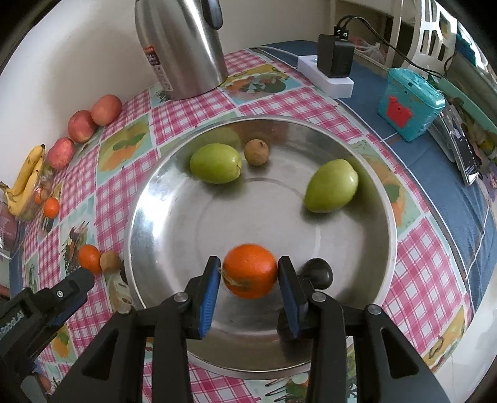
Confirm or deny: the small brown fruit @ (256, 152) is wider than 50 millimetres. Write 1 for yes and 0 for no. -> 0
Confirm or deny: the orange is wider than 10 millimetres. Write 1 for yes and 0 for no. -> 1
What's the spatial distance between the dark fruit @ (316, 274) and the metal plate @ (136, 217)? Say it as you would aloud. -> one hundred sixty-two millimetres
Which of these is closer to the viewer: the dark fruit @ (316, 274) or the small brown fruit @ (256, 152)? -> the dark fruit
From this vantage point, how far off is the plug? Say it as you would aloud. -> one hundred ninety-three millimetres
